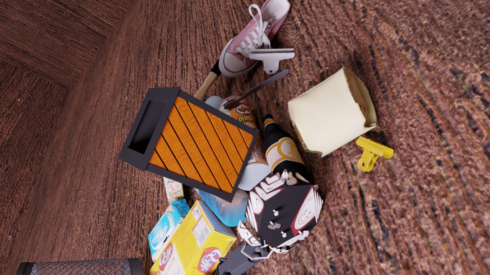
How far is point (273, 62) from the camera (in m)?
0.768
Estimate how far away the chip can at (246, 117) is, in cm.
73.3
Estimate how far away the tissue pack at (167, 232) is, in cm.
80.6
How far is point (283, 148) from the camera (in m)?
0.621
